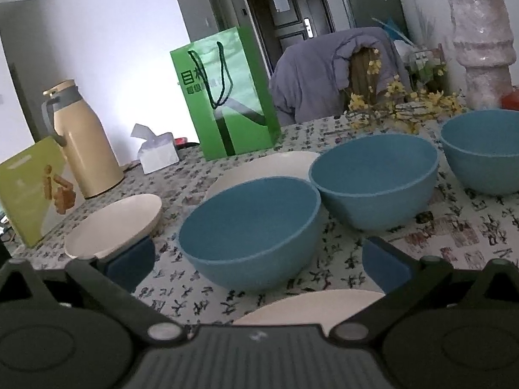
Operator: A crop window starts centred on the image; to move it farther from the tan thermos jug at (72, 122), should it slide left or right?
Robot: right
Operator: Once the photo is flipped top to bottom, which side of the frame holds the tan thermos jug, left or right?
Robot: left
